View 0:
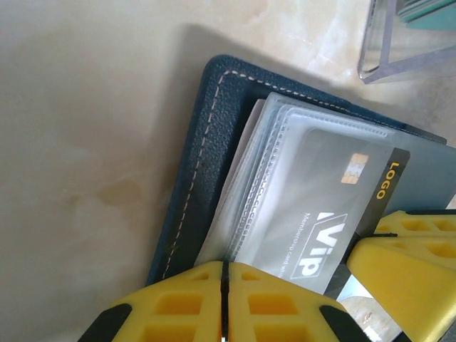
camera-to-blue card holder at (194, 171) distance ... 2.8 in
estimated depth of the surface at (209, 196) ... 3.0 in
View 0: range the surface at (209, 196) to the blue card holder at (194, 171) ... 0.4 in
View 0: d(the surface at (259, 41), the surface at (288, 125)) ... 0.9 in
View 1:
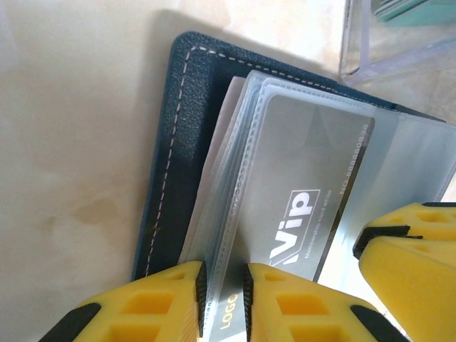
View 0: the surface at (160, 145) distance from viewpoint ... 2.8 in
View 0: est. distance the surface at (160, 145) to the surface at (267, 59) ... 1.5 in
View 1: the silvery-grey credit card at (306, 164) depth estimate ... 3.5 in
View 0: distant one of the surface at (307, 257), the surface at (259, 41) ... The surface at (307, 257)
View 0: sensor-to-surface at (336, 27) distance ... 3.5 in
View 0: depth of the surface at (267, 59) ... 3.1 in
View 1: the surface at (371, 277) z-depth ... 3.8 in
